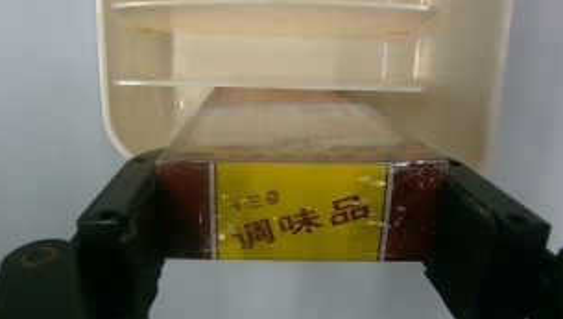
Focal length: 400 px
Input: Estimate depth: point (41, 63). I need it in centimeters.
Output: It's roughly 21 centimeters from the lens.
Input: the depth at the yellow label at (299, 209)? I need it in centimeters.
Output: Close to 8 centimeters.
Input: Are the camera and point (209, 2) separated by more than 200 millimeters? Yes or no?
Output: no
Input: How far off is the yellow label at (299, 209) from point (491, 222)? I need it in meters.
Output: They're about 0.03 meters apart.
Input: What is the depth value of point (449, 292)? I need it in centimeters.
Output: It's about 8 centimeters away.
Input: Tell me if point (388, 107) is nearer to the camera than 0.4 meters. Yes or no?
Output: yes
